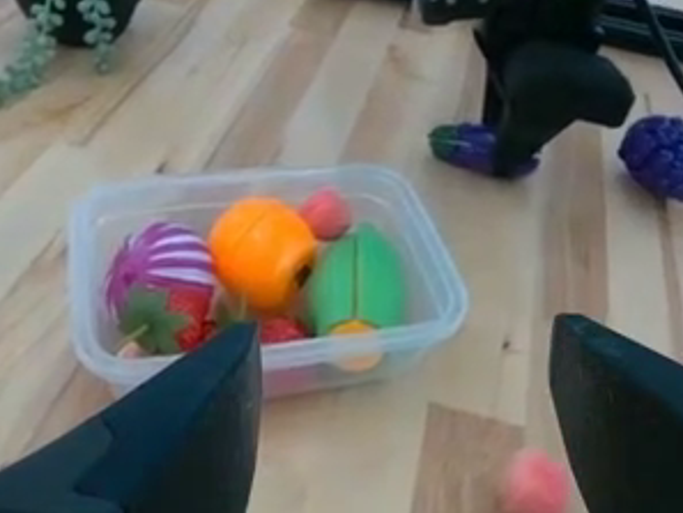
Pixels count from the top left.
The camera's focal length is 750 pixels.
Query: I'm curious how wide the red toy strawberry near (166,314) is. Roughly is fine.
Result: The red toy strawberry near (166,314) is approximately 1 in in width.
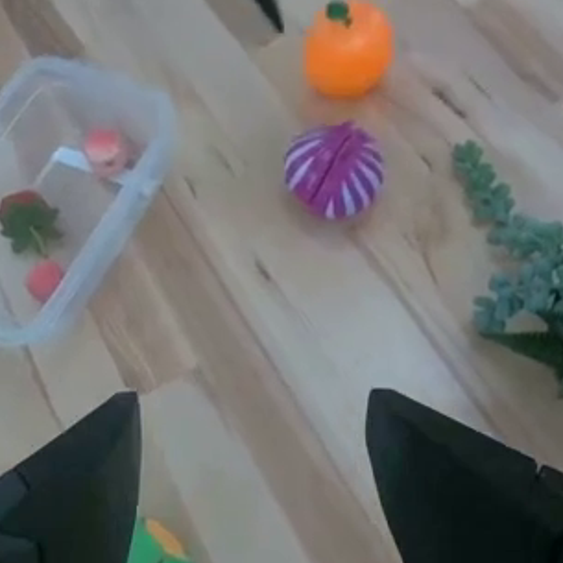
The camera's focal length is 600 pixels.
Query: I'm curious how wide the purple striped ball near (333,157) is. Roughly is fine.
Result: The purple striped ball near (333,157) is approximately 2 in in width.
